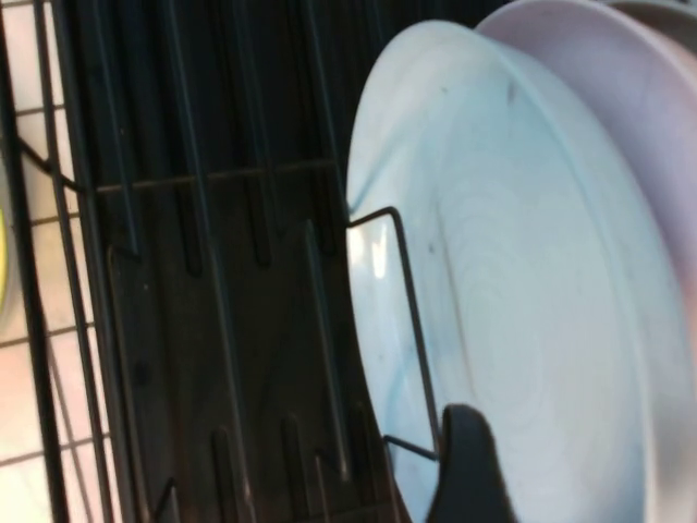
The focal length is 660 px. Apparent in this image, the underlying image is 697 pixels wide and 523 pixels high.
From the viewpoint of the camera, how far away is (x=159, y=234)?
311 mm

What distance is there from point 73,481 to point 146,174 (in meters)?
0.148

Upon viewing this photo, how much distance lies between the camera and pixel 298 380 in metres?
0.319

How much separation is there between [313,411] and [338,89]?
0.527 ft

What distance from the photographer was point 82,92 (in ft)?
1.006

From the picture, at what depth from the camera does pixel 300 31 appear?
33.0 centimetres

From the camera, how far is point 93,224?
11.97 inches

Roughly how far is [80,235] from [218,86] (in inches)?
3.81

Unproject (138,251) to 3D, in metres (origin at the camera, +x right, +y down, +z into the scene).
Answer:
(-0.094, -0.008, 0.308)

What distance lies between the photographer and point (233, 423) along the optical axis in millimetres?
313

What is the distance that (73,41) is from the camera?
307 mm

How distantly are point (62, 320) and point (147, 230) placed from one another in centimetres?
5.8

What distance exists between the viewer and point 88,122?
307mm

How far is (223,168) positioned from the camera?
1.047ft

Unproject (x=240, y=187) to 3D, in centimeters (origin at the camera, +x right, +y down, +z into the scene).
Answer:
(-4.9, -4.0, 32.1)

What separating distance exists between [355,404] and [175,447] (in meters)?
0.087

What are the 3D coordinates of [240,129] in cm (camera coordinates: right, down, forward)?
(-4.9, -6.9, 32.2)
